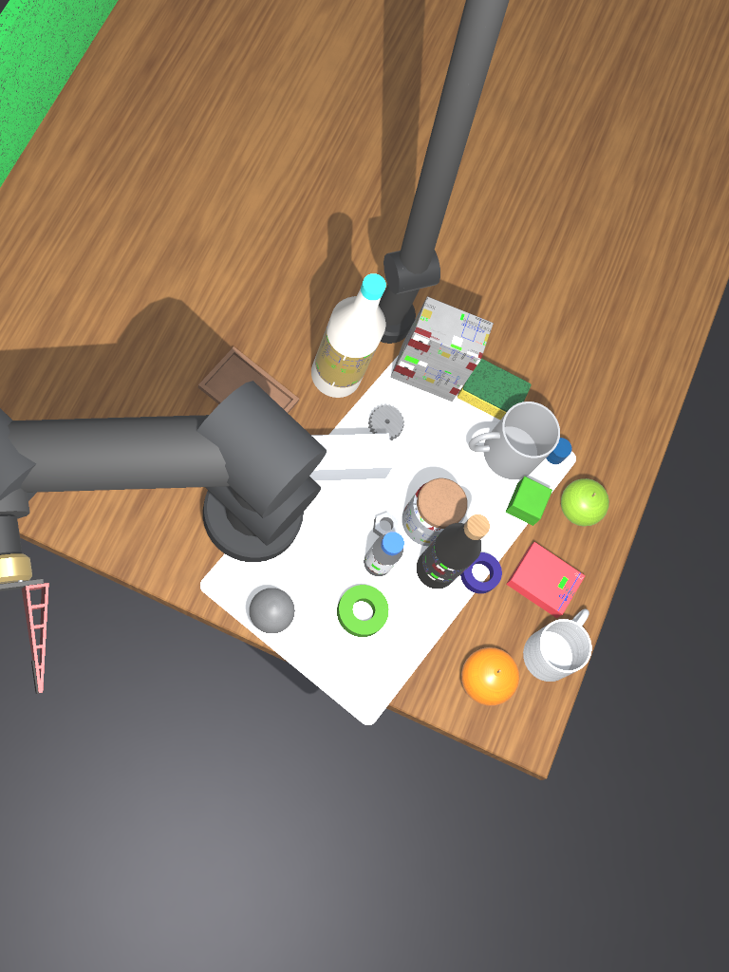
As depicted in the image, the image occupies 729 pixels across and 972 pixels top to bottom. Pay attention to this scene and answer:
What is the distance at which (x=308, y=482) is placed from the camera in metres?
1.694

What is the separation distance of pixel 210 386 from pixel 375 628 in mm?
428

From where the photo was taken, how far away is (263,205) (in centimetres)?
200.6

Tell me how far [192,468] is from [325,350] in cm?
43.7

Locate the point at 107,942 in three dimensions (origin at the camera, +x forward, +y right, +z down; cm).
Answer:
(247.2, -48.9, 86.9)

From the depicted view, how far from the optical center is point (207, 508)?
1807 millimetres

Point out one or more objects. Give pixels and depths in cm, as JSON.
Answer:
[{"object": "bottle", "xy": [350, 340], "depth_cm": 174.9}]

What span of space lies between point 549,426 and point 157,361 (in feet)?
1.908

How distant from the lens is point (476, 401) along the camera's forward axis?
1947 mm

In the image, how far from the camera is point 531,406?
188.5 cm

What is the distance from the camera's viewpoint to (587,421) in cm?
199.6

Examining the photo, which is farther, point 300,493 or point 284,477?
point 300,493

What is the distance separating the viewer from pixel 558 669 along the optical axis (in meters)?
1.785

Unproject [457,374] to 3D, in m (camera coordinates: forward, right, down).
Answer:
(1.874, 0.135, -0.161)

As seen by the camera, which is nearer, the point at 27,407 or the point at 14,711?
the point at 27,407

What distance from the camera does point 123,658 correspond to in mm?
2639

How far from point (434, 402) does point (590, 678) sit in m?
1.080

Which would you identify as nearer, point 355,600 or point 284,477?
point 284,477
